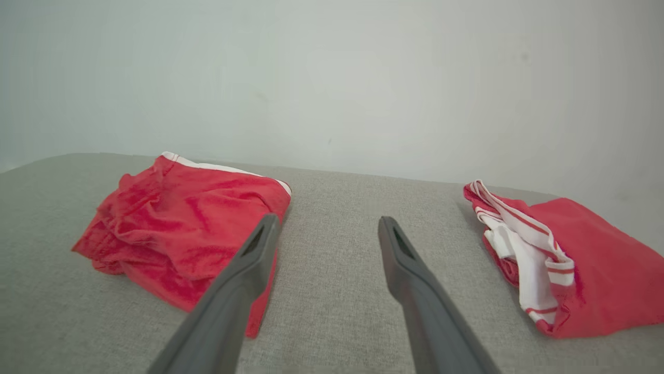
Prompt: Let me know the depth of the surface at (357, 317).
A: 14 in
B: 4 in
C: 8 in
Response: C

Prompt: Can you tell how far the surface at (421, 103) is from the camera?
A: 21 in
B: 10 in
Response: A

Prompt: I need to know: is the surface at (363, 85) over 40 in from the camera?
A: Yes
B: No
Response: B

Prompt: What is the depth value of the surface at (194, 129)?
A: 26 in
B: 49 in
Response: A

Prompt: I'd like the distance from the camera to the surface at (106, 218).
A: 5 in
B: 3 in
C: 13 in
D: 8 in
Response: D

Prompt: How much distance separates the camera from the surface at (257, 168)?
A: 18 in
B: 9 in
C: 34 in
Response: A

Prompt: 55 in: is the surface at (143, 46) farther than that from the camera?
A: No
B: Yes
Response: A

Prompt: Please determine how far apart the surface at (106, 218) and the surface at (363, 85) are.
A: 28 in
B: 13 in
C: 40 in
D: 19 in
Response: D

